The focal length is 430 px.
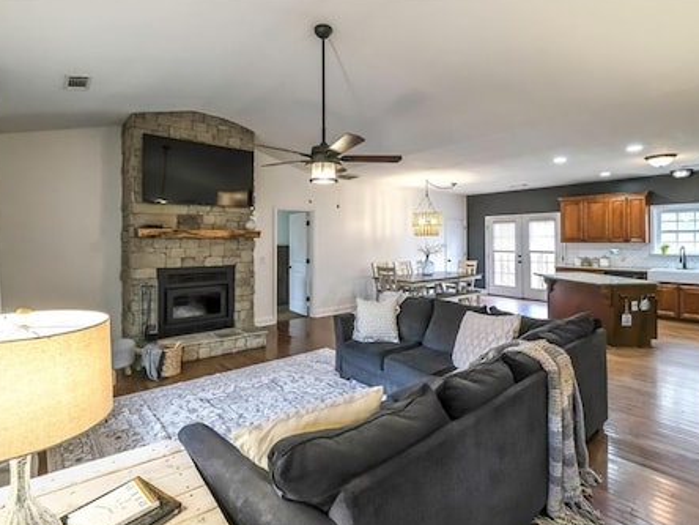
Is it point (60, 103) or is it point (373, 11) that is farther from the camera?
point (60, 103)

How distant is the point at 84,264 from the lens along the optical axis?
5.19 m

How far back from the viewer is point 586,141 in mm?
5479

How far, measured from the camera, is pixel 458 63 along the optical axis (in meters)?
3.47

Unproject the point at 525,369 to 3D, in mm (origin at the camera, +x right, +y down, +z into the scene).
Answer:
(874, 536, 2146)

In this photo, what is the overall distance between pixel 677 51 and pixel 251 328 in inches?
204

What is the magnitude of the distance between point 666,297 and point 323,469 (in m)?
8.12

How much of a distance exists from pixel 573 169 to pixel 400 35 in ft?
18.4

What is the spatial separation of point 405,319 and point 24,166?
4615 millimetres

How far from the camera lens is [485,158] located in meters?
6.58

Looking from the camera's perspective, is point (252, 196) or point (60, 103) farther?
point (252, 196)

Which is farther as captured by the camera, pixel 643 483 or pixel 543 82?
pixel 543 82

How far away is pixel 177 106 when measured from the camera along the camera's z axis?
481 cm

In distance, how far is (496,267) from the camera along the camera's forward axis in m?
10.7

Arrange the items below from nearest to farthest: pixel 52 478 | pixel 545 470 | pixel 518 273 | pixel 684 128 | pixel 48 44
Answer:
pixel 52 478, pixel 545 470, pixel 48 44, pixel 684 128, pixel 518 273

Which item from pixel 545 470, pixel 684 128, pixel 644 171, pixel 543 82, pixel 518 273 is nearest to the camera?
pixel 545 470

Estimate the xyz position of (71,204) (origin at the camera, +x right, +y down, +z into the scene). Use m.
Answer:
(-3.35, -0.70, 5.09)

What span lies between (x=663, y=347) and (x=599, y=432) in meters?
3.27

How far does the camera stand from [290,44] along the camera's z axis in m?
3.29

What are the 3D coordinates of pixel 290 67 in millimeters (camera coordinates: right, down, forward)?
(-511, -1678, 3697)

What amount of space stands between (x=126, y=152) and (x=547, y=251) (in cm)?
857

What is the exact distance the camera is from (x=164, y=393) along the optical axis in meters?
3.95

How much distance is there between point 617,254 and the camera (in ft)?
28.0
